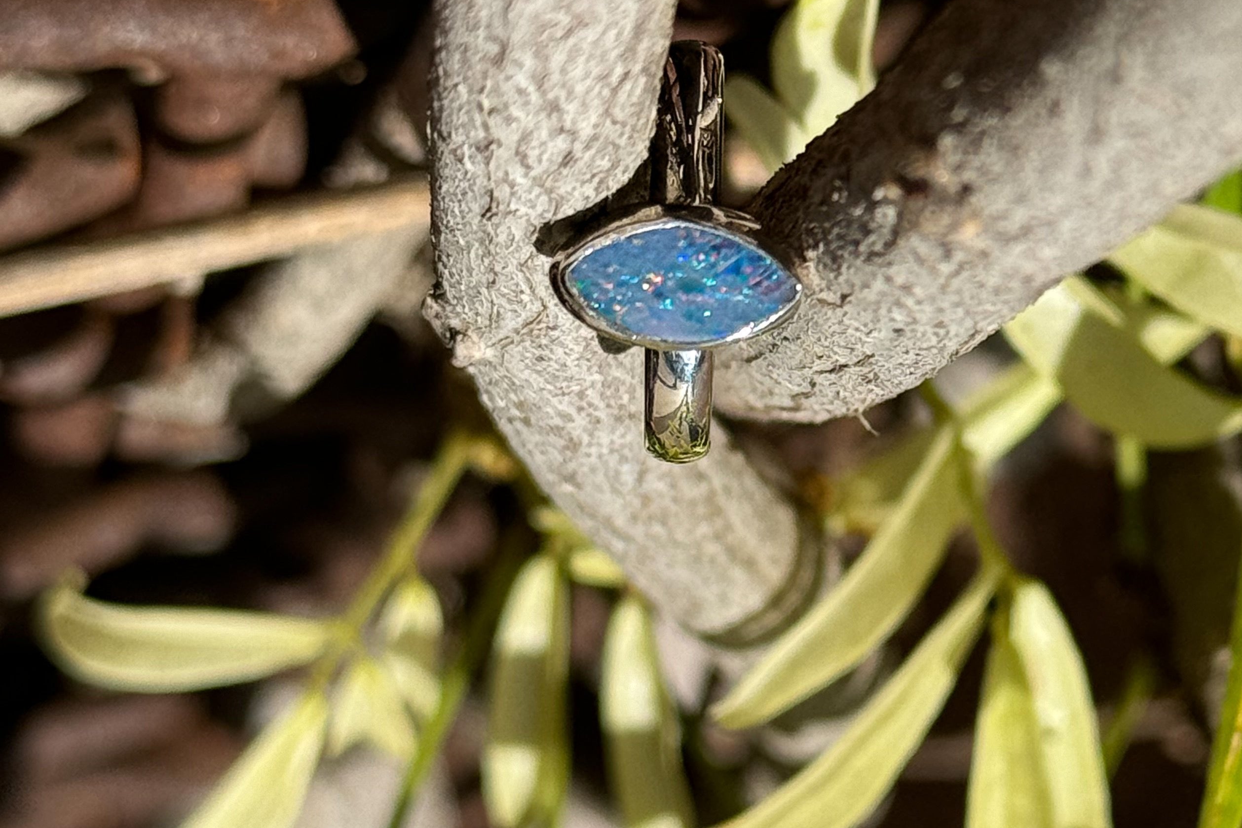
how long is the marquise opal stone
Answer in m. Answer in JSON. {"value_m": 0.01}
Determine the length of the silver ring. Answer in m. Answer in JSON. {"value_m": 0.02}
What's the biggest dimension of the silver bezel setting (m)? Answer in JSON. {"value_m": 0.01}
